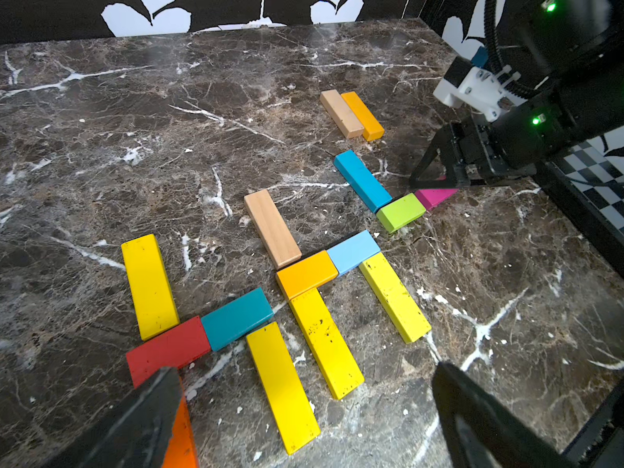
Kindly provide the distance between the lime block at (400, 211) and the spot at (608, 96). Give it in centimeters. around 18.8 centimeters
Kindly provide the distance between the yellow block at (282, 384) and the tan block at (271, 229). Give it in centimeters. around 14.1 centimeters
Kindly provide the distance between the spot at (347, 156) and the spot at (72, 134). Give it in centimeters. around 34.5 centimeters
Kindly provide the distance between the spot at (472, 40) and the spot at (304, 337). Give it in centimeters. around 77.7 centimeters
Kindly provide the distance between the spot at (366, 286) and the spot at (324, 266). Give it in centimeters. around 5.6 centimeters
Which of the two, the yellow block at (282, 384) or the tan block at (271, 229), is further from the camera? the tan block
